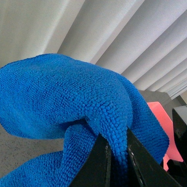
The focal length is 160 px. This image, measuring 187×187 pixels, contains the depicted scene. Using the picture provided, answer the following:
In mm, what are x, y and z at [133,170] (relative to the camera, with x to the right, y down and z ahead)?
(18, 35, 69)

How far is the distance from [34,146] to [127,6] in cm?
42.1

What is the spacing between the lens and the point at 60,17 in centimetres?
36.1

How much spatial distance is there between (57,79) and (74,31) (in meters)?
0.401

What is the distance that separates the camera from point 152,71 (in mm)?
824

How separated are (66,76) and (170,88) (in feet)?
3.775

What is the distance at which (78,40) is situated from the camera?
1.590 feet

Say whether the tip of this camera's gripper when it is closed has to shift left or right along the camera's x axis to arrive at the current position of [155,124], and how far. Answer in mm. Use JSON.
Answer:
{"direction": "right", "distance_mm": 35}

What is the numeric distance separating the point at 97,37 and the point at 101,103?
41.9 cm

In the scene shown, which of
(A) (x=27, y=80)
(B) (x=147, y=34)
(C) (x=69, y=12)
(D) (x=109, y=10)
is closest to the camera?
(A) (x=27, y=80)

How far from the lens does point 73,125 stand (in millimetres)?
105

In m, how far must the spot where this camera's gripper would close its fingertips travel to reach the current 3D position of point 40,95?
0.055

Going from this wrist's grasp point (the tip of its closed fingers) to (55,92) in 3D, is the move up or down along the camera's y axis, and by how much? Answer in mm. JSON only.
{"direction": "up", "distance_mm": 23}

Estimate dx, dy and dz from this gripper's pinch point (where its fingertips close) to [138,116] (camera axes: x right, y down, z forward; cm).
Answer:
(2.2, -0.5, 1.5)

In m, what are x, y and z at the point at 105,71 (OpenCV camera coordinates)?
(0.009, -0.016, 0.115)

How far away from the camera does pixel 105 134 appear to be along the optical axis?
8.0cm

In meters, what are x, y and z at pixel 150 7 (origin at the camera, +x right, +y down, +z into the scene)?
(0.178, -0.267, 0.478)

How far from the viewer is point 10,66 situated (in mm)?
141

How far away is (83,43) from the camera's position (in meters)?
0.487

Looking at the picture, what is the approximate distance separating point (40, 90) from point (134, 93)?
7.3 centimetres

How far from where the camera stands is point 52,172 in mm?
93

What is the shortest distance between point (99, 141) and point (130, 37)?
53.6cm

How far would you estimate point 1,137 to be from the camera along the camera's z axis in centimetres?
35.9

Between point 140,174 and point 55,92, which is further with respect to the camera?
point 55,92

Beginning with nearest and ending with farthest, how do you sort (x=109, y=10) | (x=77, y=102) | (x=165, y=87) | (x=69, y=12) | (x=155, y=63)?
(x=77, y=102)
(x=69, y=12)
(x=109, y=10)
(x=155, y=63)
(x=165, y=87)

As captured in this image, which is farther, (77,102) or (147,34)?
(147,34)

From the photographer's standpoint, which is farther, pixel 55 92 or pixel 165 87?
pixel 165 87
